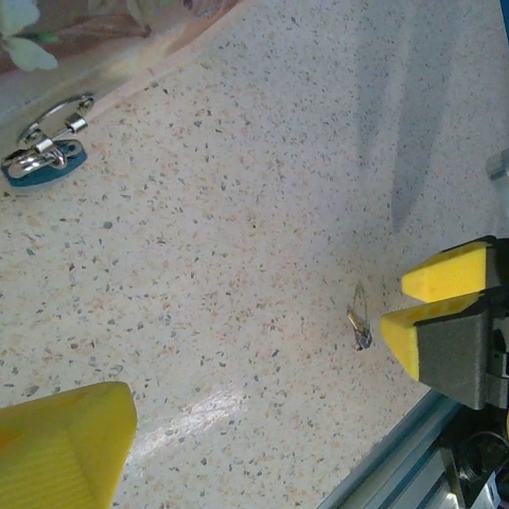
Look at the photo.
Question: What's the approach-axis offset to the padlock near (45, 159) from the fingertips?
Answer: Around 4.4cm to go.

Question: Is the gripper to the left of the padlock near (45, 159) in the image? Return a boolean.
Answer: False

